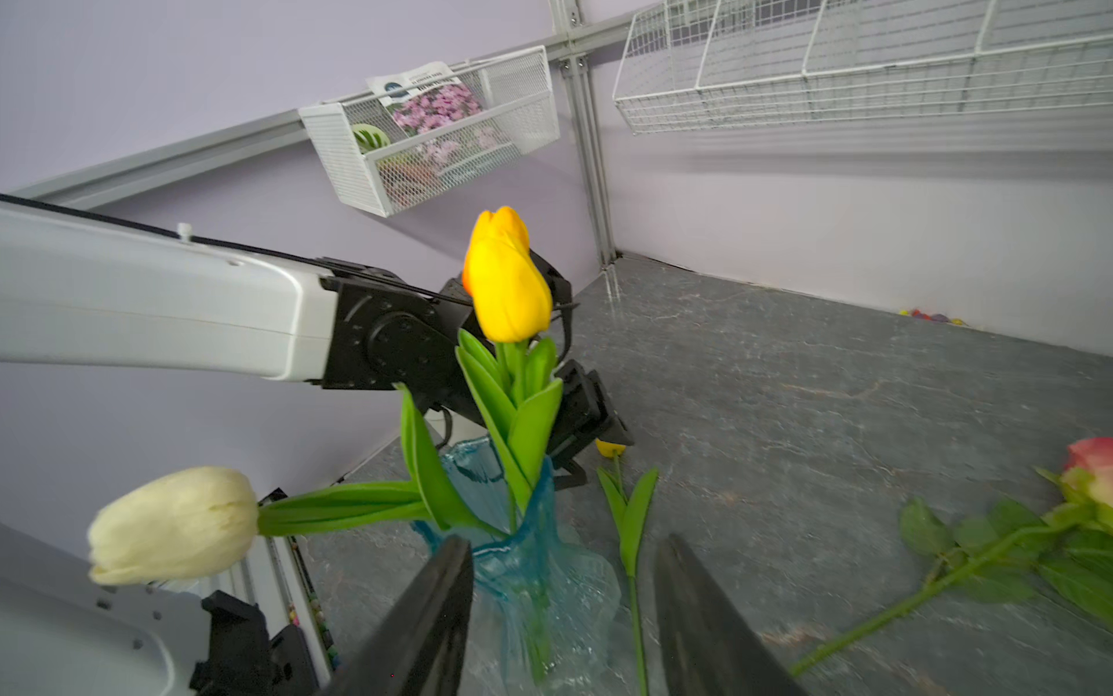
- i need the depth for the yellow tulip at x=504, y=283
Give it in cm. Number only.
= 16.0
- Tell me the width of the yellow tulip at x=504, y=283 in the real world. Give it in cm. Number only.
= 3.1
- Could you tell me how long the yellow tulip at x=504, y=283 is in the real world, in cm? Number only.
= 6.1
